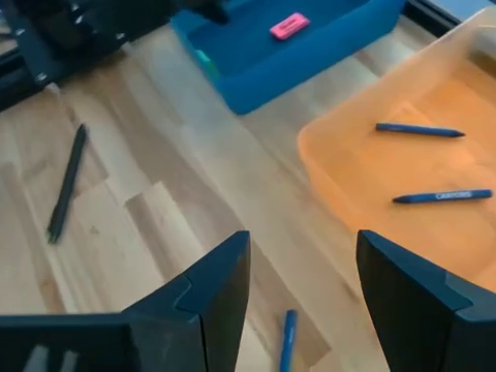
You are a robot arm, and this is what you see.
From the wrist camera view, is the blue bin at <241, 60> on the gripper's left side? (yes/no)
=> Yes
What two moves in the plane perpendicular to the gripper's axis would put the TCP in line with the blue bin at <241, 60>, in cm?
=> 5.7 centimetres left; 5.6 centimetres up
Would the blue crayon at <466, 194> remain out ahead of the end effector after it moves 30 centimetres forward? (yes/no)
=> No
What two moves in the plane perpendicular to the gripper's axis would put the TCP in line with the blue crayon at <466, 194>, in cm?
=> 16.5 centimetres right; 6.0 centimetres down
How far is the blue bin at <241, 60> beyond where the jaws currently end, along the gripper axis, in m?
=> 0.358 metres
